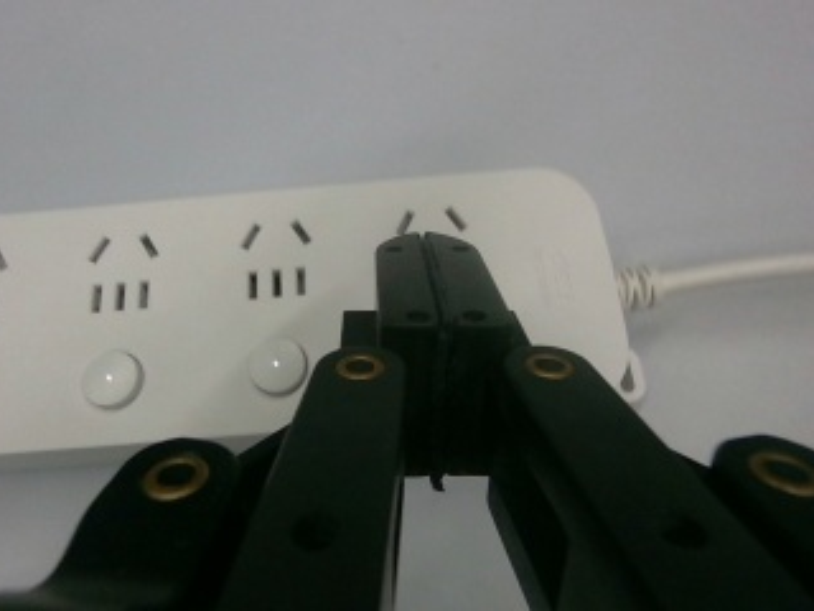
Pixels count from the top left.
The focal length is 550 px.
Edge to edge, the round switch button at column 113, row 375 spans 1.5 centimetres.
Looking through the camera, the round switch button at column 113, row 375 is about 13.9 centimetres away.
